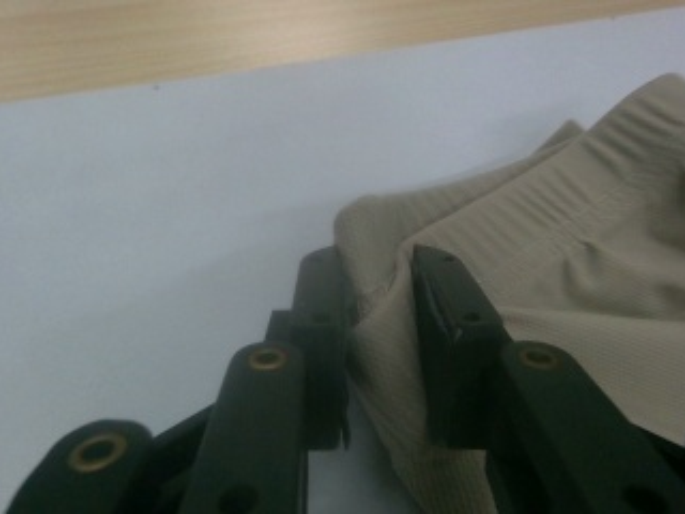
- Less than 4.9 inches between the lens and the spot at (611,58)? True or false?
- false
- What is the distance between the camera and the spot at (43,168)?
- 136 millimetres
